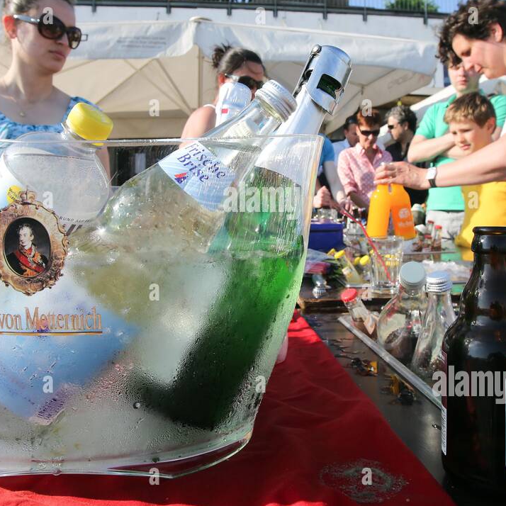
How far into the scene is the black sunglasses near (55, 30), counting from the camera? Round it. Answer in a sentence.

The depth is 112 centimetres.

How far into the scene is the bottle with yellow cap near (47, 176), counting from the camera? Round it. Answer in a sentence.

The depth is 43 centimetres.

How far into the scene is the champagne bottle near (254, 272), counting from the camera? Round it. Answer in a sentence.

The depth is 45 centimetres.

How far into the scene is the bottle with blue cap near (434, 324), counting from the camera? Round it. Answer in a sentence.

The depth is 66 centimetres.

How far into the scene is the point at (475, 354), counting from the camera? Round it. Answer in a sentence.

The depth is 44 centimetres.

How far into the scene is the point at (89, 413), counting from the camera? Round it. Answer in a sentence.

The depth is 43 centimetres.

